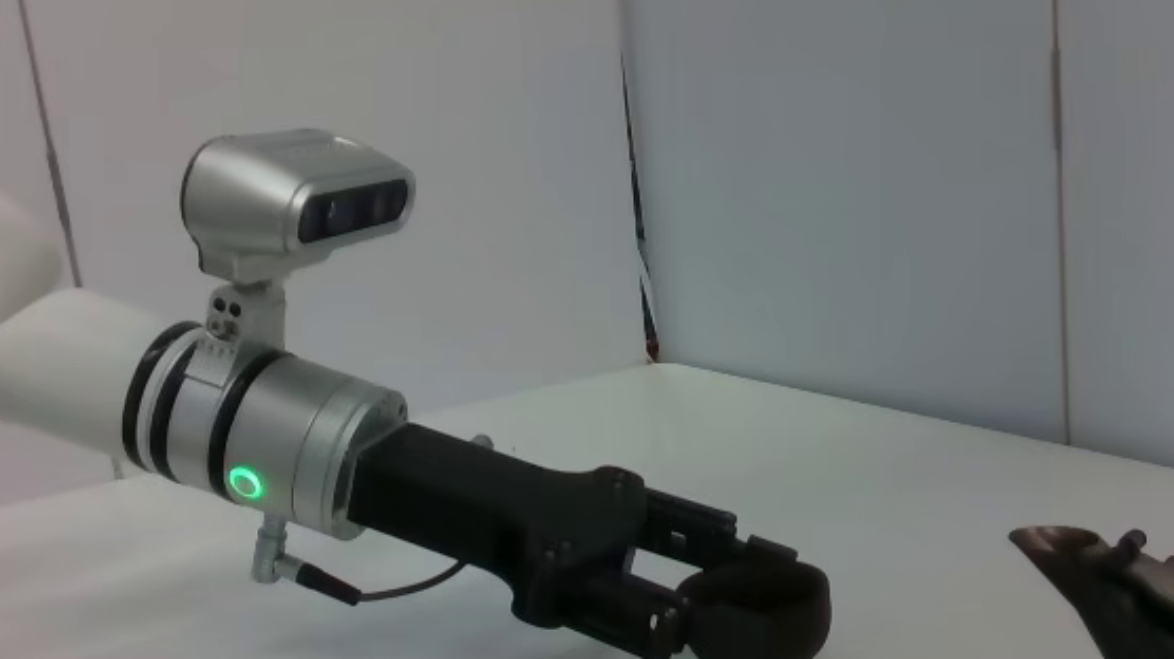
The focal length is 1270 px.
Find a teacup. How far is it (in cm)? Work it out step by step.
Position in the image: (756, 619)
Edges: (694, 653), (823, 572)
Apparent size = √((823 - 694)² + (653 - 572)²) = 152 px
Physical size ≈ 5.3 cm
Depth = focal length × physical size / apparent size = 1270 × 5.3 / 152 = 44.3 cm
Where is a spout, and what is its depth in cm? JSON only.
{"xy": [1147, 619], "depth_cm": 29.4}
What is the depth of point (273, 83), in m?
0.82
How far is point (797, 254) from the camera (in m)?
0.84
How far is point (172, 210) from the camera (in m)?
0.80
